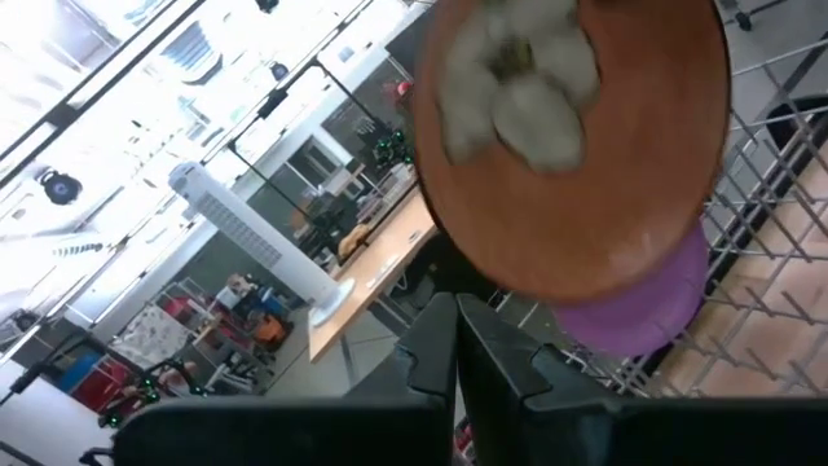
How far must the arm move sideways so the gripper is aligned with the brown plate at (568, 143) in inches?
Answer: 2.8 in to the right
After a 3 in push forward along its pointing axis, is the end effector still shy of the brown plate at (568, 143)? Answer yes or no.
Answer: yes
up or down in the cam view to aim at the brown plate at (568, 143)
Answer: up
